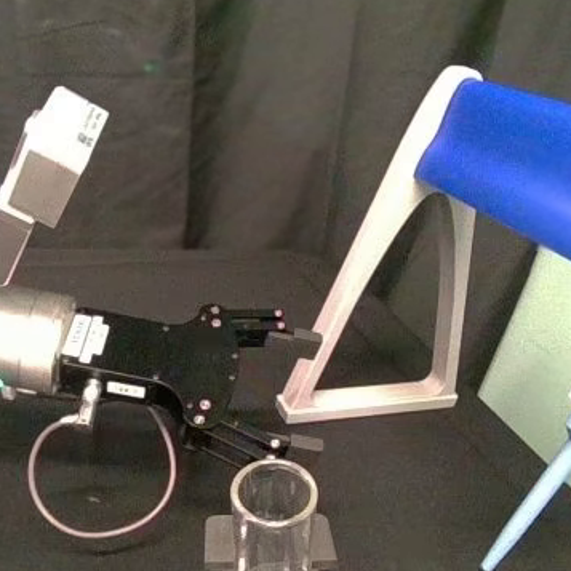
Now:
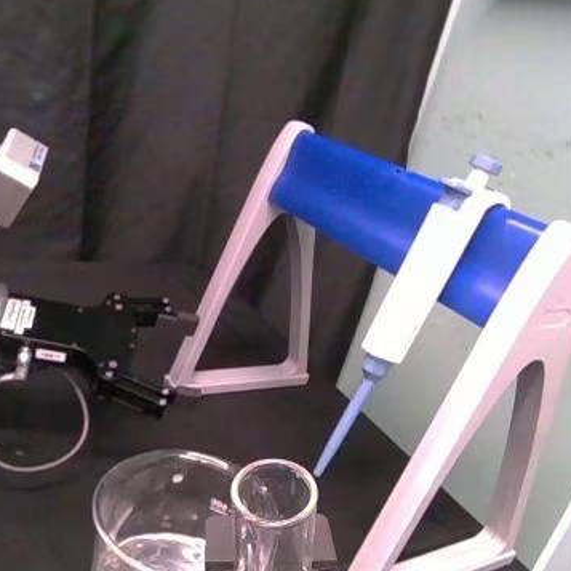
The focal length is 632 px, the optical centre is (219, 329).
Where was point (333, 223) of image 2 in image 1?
[514, 206]
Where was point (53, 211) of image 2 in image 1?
[153, 194]
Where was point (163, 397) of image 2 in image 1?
[273, 451]
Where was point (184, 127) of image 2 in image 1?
[304, 89]
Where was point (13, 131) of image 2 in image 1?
[57, 96]
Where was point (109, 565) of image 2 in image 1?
out of view
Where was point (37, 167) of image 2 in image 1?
[90, 141]
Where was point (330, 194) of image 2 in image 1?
[510, 166]
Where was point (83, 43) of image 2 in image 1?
out of view
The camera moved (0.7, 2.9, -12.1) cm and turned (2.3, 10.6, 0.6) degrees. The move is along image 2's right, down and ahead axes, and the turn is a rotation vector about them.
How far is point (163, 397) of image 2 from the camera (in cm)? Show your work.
Match in image 1: (273, 451)
Lens distortion: small
Without the rotation = (273, 451) rotated by (-2.3, -10.6, -0.6) degrees = (157, 478)
Shift in y = 478 − 397 = 81 px
Pixels from centre = 478 − 329 = 149 px
Depth = (focal length × move down − pixels from centre × move ahead) / shift = (632 × 2.9 − 149 × (-12.1)) / 81 = (1832.8 − (-1802.9)) / 81 = 3635.7 / 81 = 44.9 cm
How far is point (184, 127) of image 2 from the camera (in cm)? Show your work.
Match in image 1: (304, 89)
Lens distortion: small
Without the rotation = (304, 89) rotated by (-2.3, -10.6, -0.6) degrees = (184, 119)
Shift in y = 119 − 127 = -8 px, too small to triangulate
Depth by eye ≈ 88.4 cm
